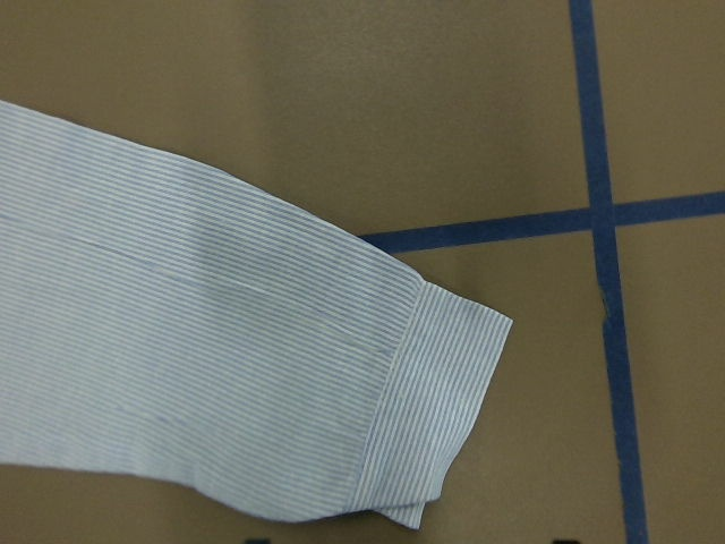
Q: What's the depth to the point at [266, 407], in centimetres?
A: 23.7
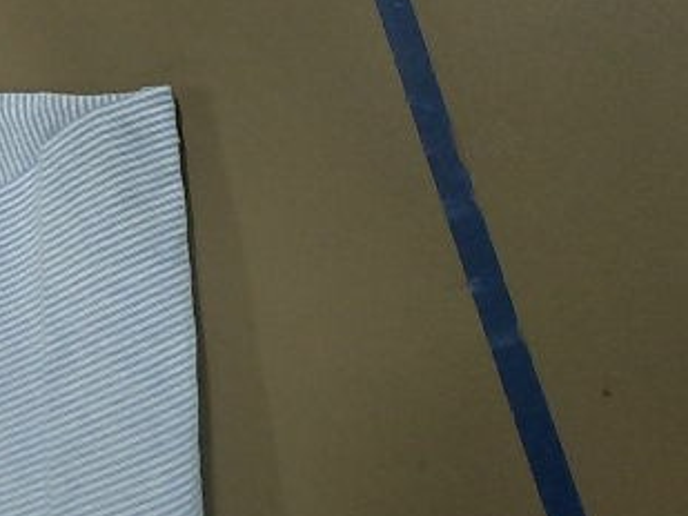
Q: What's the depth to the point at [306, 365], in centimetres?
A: 30.3
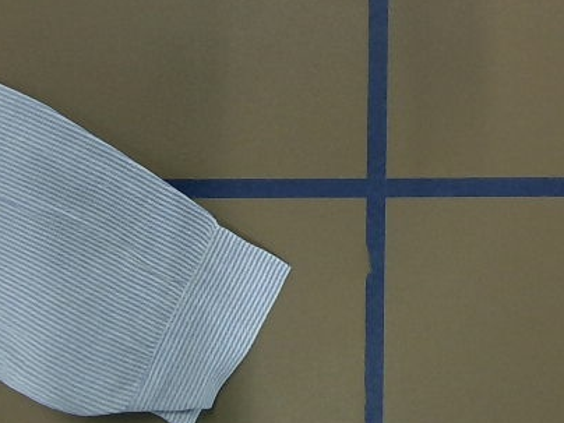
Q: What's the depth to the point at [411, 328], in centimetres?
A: 33.6
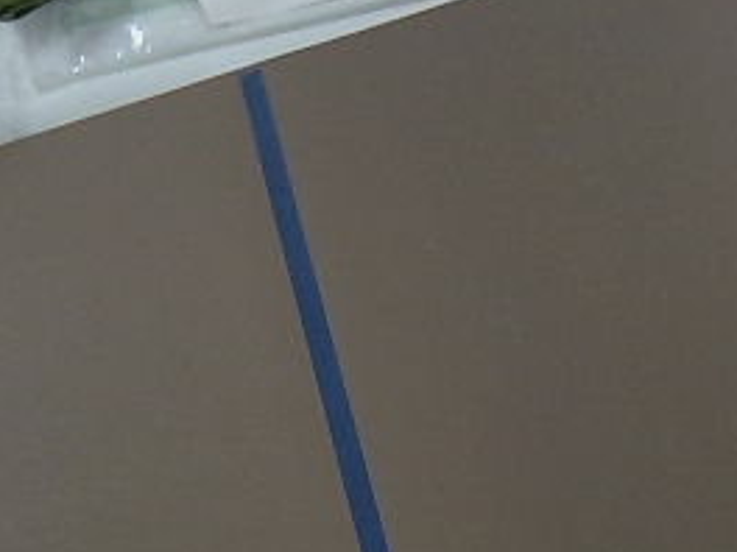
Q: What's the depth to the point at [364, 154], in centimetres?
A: 54.0
